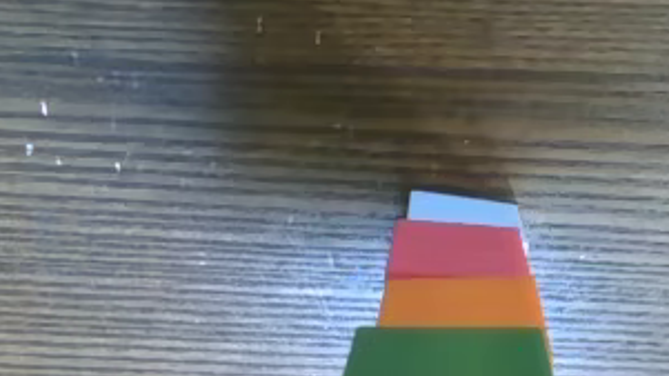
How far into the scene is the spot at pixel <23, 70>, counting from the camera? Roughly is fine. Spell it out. Eighteen centimetres
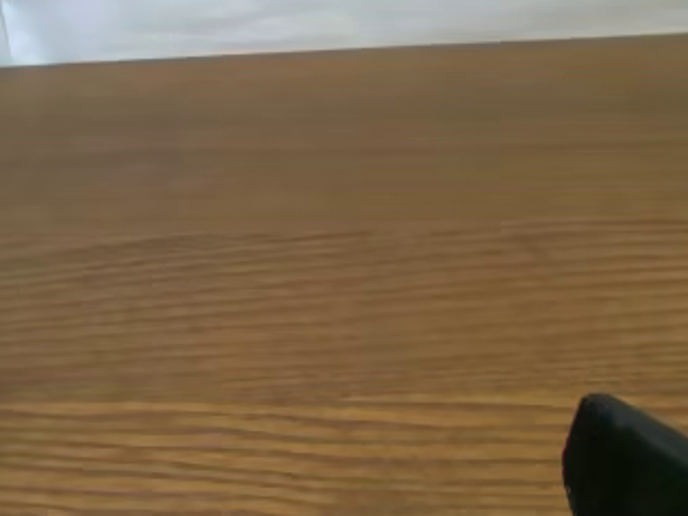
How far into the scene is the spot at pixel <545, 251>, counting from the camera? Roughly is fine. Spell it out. Forty-one centimetres
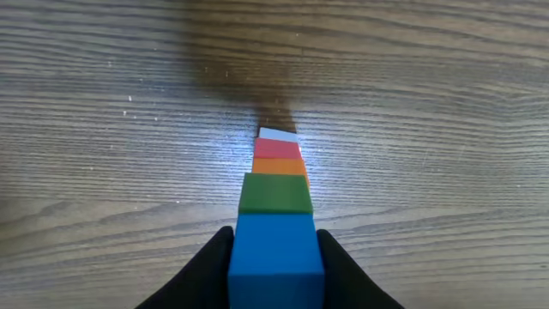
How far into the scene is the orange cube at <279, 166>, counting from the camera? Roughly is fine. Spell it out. Fourteen centimetres
